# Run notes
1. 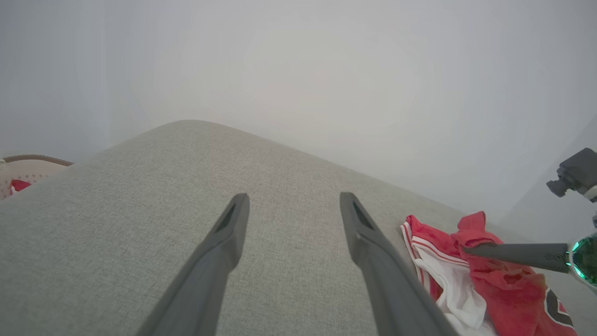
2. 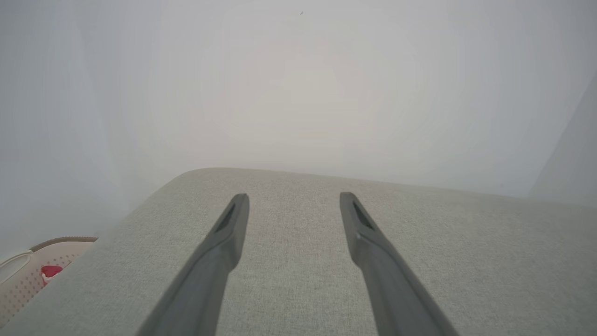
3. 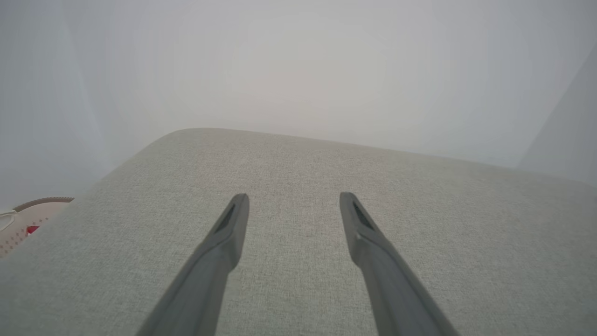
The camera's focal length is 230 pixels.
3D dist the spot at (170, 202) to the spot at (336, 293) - 21.9 cm
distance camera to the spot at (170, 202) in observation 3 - 28.4 cm
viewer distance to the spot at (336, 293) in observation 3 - 20.5 cm
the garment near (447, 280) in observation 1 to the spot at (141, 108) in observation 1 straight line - 86.6 cm
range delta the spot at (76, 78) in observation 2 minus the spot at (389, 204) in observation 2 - 22.5 cm
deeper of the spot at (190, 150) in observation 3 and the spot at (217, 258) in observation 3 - The spot at (190, 150) in observation 3
